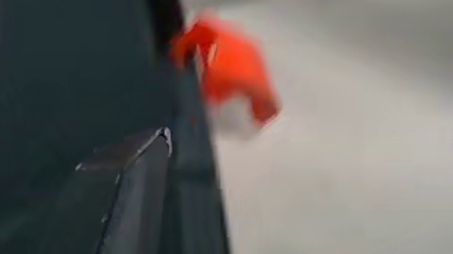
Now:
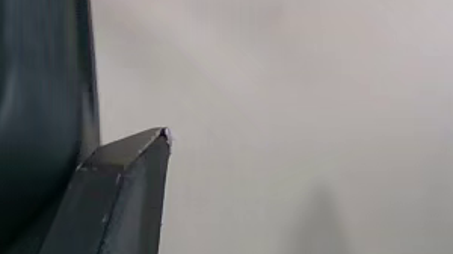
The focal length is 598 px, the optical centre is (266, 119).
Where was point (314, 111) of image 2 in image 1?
out of view
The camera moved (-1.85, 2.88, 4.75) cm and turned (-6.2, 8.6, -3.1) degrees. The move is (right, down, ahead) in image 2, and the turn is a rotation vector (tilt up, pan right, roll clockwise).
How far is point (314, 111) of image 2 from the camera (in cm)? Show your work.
In image 1: out of view, so can't triangulate
Depth by eye: about 15.2 cm
